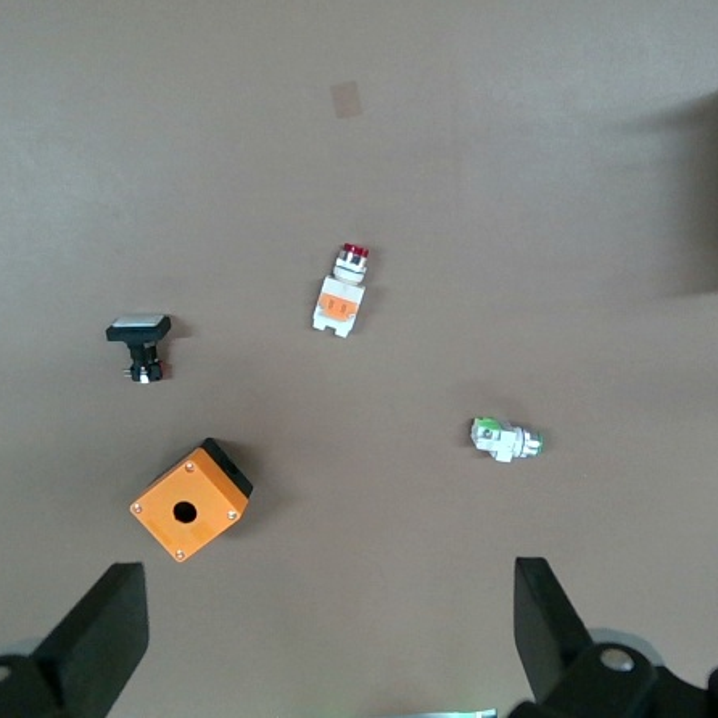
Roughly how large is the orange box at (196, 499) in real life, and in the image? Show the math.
Actual size ≈ 9.6 cm
Opposite edges: (153, 536), (236, 467)
Apparent size = √((236 − 153)² + (536 − 467)²) = 108 px
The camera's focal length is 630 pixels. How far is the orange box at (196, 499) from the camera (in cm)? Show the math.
Depth = focal length × actual size ÷ apparent size = 630 × 9.6 ÷ 108 = 56.0 cm
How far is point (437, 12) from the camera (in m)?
0.540
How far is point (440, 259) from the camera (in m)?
0.581
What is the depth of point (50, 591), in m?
0.647
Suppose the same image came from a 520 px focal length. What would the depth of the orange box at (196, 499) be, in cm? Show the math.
Depth = focal length × actual size ÷ apparent size = 520 × 9.6 ÷ 108 = 46.2 cm
